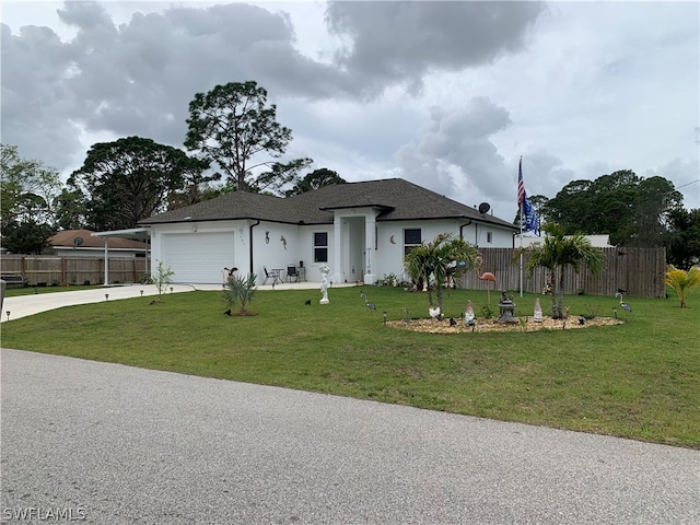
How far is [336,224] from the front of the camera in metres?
23.3

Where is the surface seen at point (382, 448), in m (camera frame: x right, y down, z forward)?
(0.26, 1.53, 4.20)

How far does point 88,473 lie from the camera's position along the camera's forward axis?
12.1 feet

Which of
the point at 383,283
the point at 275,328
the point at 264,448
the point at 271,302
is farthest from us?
the point at 383,283

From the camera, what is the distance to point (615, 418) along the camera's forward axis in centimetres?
509

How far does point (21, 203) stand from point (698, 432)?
49.0 metres

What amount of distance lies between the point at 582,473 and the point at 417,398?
7.65 feet

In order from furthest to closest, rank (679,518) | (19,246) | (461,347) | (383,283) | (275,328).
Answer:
(19,246)
(383,283)
(275,328)
(461,347)
(679,518)

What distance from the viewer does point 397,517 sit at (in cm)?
306

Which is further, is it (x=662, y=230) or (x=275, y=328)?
(x=662, y=230)

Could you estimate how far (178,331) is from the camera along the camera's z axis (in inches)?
437

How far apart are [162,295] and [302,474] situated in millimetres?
15735

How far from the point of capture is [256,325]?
11344 mm

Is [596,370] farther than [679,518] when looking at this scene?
Yes

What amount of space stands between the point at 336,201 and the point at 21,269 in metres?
16.2

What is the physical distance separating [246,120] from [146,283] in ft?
78.8

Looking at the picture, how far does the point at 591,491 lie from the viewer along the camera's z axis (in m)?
3.39

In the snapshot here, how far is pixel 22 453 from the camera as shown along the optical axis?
4082 mm

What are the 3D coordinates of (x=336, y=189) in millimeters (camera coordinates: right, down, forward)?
(-758, -4031, 28391)

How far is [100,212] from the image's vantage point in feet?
152

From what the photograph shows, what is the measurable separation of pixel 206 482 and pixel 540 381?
4489 millimetres

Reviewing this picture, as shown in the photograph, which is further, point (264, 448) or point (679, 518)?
point (264, 448)

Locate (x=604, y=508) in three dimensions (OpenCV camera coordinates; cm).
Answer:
(157, 152, 317)
